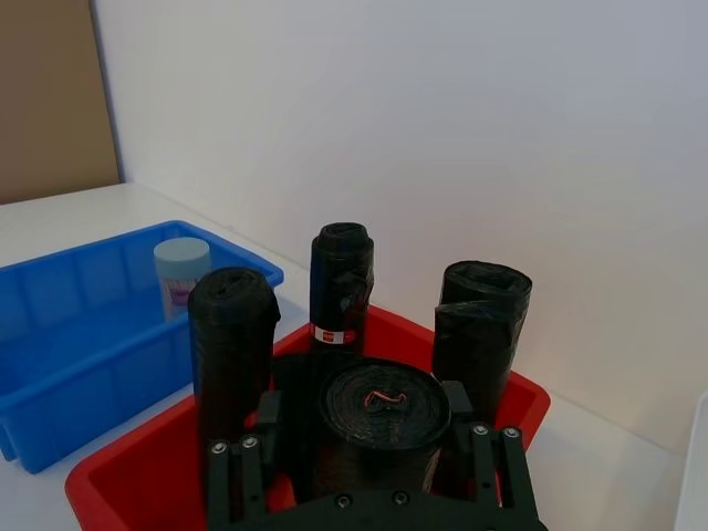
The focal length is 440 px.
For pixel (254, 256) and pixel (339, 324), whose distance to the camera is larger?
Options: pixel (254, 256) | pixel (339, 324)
pixel (254, 256)
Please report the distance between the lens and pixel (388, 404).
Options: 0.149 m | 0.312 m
0.149 m
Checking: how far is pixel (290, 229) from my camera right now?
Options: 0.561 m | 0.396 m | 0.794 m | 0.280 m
0.561 m
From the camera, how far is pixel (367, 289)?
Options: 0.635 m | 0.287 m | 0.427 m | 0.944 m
0.287 m
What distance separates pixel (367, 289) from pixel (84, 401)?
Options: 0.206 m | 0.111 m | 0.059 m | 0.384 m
0.206 m
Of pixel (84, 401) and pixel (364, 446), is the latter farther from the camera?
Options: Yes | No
No
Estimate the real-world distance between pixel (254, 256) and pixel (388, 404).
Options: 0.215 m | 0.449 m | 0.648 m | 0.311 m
0.311 m
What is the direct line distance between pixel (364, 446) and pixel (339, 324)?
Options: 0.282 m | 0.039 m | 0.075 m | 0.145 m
0.145 m
